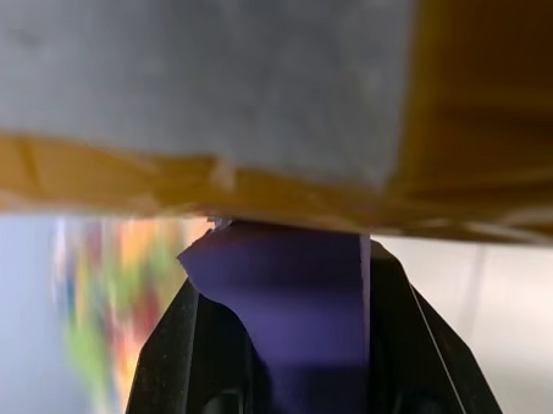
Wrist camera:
Prompt: How far away does the surface at <314, 314> sit from the point where this was shot? A rough figure will do.
Response: ~6 cm.

Prompt: How far does the surface at <497, 148> lie from the point of view of this shot? A rough figure will do.
Response: ~6 cm.

Prompt: Let me know whether the surface at <391, 275> is farther from the camera than 10 cm. Yes or no?
Response: No.

Prompt: Guess how far the surface at <381, 166> is from the lens. A rough figure will do.
Response: ~6 cm.

Prompt: what is distance of the surface at <415, 408> to the camera
A rough figure will do.
Response: ~6 cm.

Prompt: The surface at <357, 292>: more than 10 cm from the lens or not? Yes or no?
Response: No.

